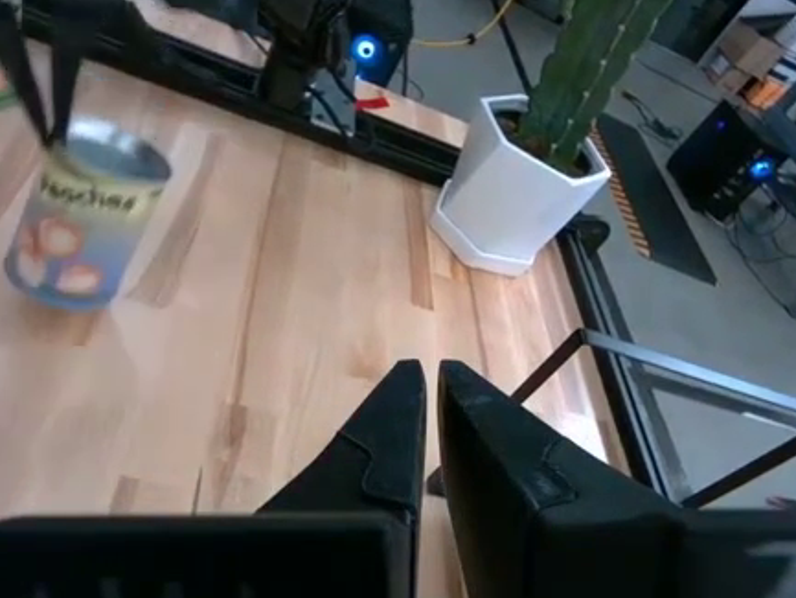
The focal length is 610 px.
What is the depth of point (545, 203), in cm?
56.9
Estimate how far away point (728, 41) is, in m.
4.83
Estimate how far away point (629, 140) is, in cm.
387.9
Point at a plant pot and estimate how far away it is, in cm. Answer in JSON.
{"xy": [510, 201], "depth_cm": 57.1}
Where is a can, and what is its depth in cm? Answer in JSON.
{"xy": [105, 172], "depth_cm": 32.3}
